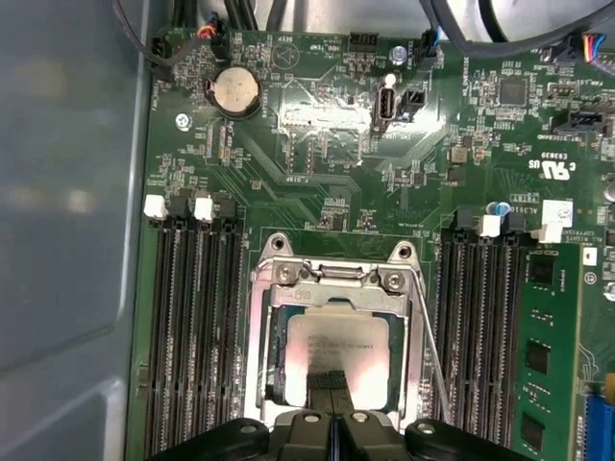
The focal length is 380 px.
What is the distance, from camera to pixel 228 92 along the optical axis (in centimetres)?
16.6

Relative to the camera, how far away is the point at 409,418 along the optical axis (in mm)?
164

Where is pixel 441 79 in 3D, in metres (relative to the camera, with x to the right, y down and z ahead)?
(0.061, -0.069, 0.169)

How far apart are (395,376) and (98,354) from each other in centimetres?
12.1

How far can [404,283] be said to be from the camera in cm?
16.2

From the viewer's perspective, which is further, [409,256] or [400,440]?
[409,256]

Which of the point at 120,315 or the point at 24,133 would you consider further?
the point at 120,315

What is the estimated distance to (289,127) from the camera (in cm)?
17.0

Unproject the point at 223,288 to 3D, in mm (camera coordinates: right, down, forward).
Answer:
(-36, 24, 168)

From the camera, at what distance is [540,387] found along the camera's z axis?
0.146 m

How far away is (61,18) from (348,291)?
0.453ft

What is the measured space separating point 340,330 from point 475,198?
0.271ft

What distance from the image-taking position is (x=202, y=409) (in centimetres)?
16.7

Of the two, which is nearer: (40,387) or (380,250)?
(40,387)

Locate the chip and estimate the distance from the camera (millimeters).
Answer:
[336,336], 160 millimeters

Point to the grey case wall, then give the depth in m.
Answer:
[67, 241], 0.126 m

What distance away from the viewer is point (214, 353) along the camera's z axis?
168 mm

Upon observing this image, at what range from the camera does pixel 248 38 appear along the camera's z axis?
17.2 centimetres

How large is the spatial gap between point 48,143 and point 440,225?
14.9cm
